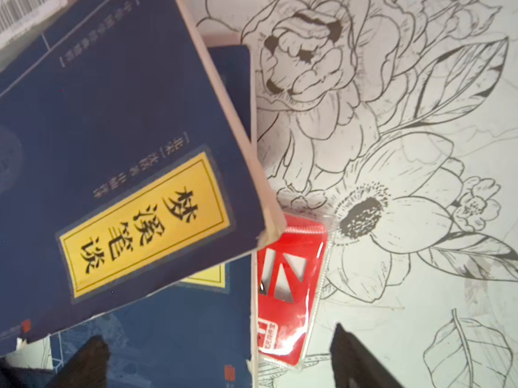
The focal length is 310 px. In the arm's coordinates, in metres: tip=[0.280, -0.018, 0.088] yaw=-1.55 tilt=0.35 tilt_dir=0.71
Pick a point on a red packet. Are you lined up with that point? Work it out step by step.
Red packet: pixel (289, 259)
Spot straight below the gripper: (241, 269)
Gap right in the image ≈ 0.023 m
Gap up in the image ≈ -0.001 m
Image right, in the arm's axes = (cos(yaw), sin(yaw)) = (cos(-1.55), sin(-1.55)) = (0.021, -1.000)
Image up, in the arm's axes = (-sin(yaw), cos(yaw)) = (1.000, 0.021)
Move = gap right · image right + gap up · image up = 0.023 · (0.021, -1.000) + (-0.001) · (1.000, 0.021) = (-0.001, -0.023) m
New position = tip + move = (0.280, -0.018) + (-0.001, -0.023) = (0.279, -0.041) m
Distance to move = √((-0.001)² + (-0.023)²) = 0.023 m
Lined up (within 0.02 m)? 0.023 ≥ 0.02, so no
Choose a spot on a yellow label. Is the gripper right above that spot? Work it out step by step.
Yellow label: pixel (174, 212)
Spot straight below the gripper: (241, 269)
Gap right in the image ≈ -0.025 m
Gap up in the image ≈ 0.030 m
Image right, in the arm's axes = (cos(yaw), sin(yaw)) = (cos(-1.55), sin(-1.55)) = (0.021, -1.000)
Image up, in the arm's axes = (-sin(yaw), cos(yaw)) = (1.000, 0.021)
Move = gap right · image right + gap up · image up = -0.025 · (0.021, -1.000) + 0.030 · (1.000, 0.021) = (0.029, 0.026) m
New position = tip + move = (0.280, -0.018) + (0.029, 0.026) = (0.309, 0.008) m
Distance to move = √(0.029² + 0.026²) = 0.039 m
Lined up (within 0.02 m)? 0.039 ≥ 0.02, so no
